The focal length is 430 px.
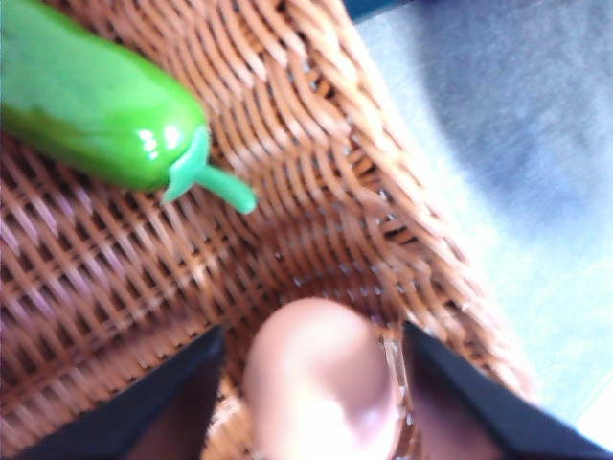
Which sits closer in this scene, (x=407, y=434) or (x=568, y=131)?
(x=407, y=434)

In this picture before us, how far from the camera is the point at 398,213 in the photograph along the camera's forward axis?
11.2 centimetres

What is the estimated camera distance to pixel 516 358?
0.12m

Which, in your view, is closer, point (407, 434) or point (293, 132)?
point (293, 132)

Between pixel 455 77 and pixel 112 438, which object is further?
pixel 455 77

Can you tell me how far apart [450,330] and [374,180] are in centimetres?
4.7

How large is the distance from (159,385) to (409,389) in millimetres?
64

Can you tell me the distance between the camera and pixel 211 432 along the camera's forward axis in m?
0.14

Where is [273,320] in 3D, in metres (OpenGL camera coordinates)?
(-0.013, -0.026, -0.123)

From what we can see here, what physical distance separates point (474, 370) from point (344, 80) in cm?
7.2

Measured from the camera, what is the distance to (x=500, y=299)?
20.5cm

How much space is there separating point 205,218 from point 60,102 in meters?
0.05

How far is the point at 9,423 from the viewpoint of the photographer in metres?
0.12

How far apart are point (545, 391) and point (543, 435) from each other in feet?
0.56

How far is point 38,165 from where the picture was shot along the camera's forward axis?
12.0 centimetres

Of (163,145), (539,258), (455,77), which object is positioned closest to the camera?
(163,145)

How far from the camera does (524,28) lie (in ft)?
0.69

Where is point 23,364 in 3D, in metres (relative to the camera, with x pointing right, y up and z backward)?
(-0.081, -0.037, -0.119)

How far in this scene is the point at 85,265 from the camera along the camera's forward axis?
12.6 cm

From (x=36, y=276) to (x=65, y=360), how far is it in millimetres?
25

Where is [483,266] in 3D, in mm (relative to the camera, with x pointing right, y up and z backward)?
(76, -17, -201)

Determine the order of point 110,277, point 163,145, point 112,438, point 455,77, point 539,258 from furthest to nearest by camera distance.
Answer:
point 539,258 > point 455,77 > point 110,277 > point 163,145 > point 112,438

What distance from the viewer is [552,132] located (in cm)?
21.9
